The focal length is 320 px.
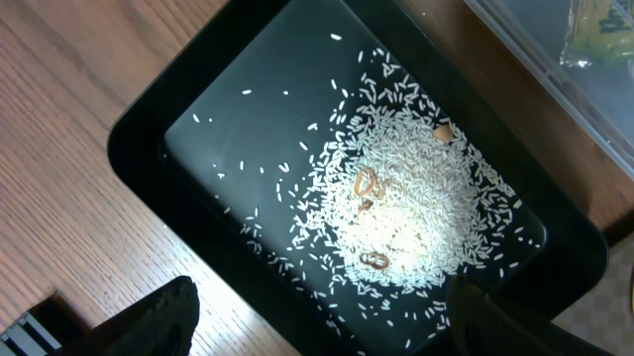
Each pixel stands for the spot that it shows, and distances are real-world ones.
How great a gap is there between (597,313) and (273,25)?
312mm

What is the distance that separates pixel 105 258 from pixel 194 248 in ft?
0.338

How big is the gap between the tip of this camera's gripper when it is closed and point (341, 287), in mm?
152

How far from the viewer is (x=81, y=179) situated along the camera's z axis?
0.236 m

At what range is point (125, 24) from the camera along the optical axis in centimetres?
21.8

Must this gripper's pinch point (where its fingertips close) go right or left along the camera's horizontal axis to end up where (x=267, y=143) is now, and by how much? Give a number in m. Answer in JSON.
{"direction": "left", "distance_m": 0.035}

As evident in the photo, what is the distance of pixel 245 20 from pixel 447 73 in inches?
4.97

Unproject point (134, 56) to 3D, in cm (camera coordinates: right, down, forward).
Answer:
(-12.9, -8.5, 22.1)

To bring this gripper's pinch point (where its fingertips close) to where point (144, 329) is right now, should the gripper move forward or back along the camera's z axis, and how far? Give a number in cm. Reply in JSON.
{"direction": "back", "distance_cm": 2.7}

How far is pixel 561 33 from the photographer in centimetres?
19.8

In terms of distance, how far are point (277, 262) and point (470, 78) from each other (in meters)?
0.187

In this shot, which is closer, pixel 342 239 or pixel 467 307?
pixel 467 307

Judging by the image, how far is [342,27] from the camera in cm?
21.3

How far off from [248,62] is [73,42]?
12.4 centimetres

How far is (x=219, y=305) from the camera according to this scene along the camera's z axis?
247mm

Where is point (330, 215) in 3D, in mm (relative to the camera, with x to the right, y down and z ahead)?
(8, 26, 231)

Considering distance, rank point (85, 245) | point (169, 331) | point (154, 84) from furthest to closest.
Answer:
point (85, 245)
point (154, 84)
point (169, 331)

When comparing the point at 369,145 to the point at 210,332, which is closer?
the point at 369,145

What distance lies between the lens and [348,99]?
219 mm

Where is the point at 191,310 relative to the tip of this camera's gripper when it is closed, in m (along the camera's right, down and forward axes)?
(-0.036, 0.004, -0.004)

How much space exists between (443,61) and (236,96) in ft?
0.439

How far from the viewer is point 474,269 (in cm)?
23.4

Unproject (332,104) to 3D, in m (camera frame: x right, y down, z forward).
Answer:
(0.009, -0.051, 0.220)

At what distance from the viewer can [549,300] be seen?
206 mm

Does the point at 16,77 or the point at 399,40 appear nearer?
the point at 399,40

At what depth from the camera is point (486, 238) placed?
0.230 m

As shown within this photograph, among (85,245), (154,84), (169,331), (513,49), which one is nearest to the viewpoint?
(169,331)
